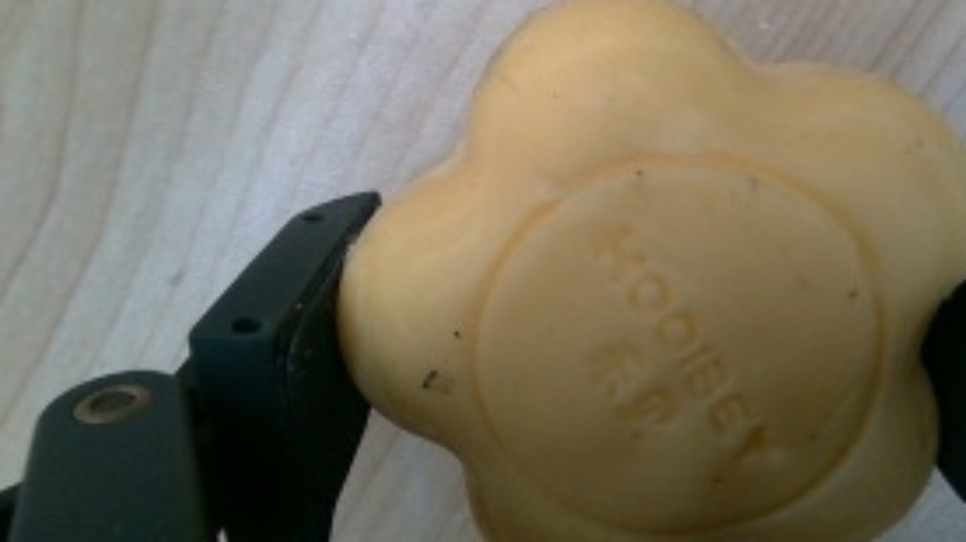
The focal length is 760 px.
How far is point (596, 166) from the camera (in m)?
0.061
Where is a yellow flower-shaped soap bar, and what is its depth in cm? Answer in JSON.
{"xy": [649, 284], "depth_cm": 6.1}
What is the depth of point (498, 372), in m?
0.063
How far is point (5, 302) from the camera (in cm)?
11.8
